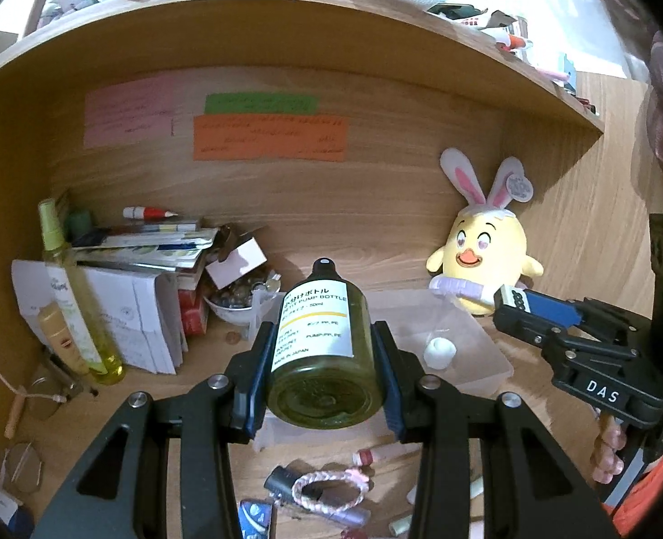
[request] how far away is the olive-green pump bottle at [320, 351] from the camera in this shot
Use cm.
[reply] 8.4 cm
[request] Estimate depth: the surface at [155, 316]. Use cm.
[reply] 22.7 cm
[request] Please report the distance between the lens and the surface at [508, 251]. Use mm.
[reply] 355 mm
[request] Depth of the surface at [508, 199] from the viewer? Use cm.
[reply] 38.2 cm
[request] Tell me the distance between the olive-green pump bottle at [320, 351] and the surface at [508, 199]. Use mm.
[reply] 444 mm
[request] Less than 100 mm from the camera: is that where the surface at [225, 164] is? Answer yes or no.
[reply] No
